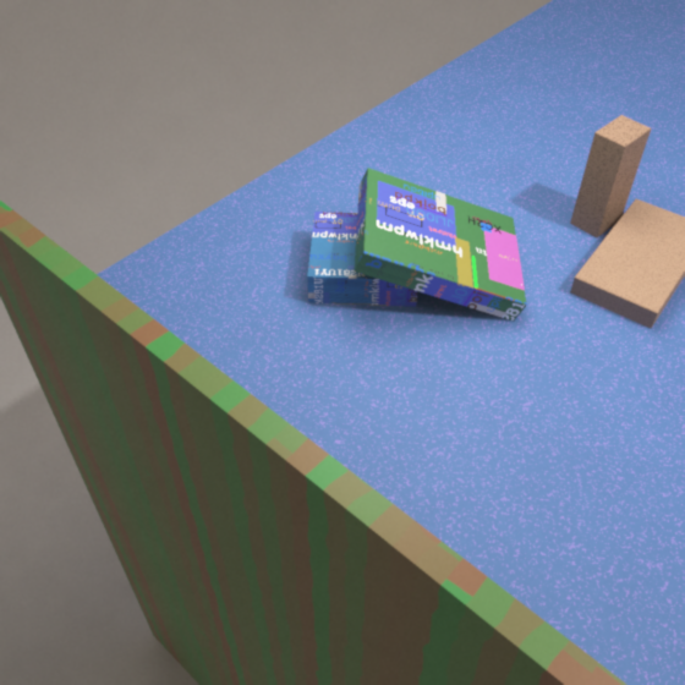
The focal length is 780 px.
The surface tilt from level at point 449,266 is 20 degrees.
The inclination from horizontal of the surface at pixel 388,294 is 90 degrees.
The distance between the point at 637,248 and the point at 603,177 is 7.7 centimeters.
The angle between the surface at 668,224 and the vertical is 90 degrees.
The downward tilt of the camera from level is 48 degrees.
